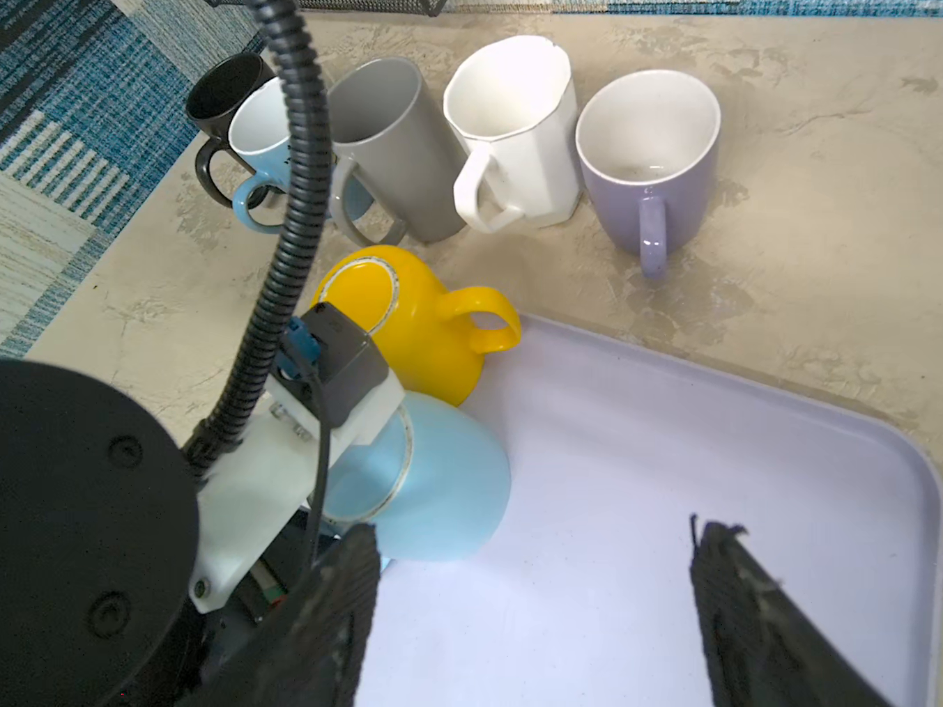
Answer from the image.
Going 40 cm along the direction the fingers point: short of the upturned yellow mug near (410, 333) still? Yes or no? -> No.
Going 20 cm along the direction the fingers point: short of the light blue mug near (454, 491) still? Yes or no? -> No.
Going 20 cm along the direction the fingers point: short of the lavender tray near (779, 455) still? Yes or no? -> No.
